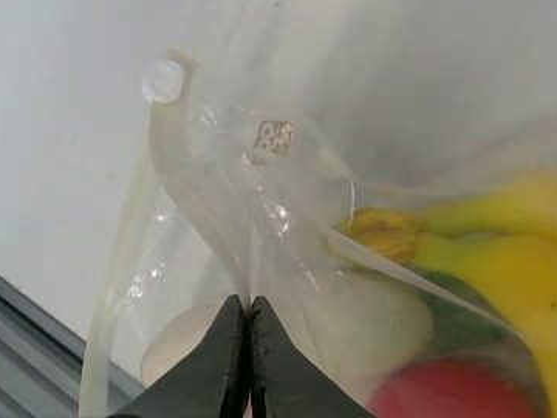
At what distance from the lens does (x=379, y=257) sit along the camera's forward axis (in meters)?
0.282

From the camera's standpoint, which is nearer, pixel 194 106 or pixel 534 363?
pixel 534 363

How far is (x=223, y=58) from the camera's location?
0.341 meters

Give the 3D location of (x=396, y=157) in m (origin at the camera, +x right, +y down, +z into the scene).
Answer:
(0.057, -0.025, 0.302)

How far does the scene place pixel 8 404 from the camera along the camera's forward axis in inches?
14.78

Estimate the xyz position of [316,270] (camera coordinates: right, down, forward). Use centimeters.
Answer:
(1.8, 3.0, 29.1)

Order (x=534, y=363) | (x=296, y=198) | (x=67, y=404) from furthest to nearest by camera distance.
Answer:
(x=67, y=404)
(x=296, y=198)
(x=534, y=363)

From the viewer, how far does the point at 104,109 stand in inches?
14.46

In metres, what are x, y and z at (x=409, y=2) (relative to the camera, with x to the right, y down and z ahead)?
(0.063, -0.099, 0.308)

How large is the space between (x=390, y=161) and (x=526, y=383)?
0.391 ft

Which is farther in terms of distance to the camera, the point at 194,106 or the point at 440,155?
the point at 194,106

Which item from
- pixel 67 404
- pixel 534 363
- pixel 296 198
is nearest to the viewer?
pixel 534 363

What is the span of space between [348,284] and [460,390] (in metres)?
0.069

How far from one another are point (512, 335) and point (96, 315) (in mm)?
230

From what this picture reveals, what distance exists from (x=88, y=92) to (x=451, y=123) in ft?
0.702

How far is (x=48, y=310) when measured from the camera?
371 mm

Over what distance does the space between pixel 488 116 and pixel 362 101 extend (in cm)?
6.0

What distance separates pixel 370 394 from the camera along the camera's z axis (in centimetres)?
27.2

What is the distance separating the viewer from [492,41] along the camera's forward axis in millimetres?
292

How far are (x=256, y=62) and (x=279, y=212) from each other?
87 mm

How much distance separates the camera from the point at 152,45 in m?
0.359

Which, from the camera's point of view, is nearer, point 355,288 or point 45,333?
point 355,288

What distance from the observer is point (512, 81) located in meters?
0.287
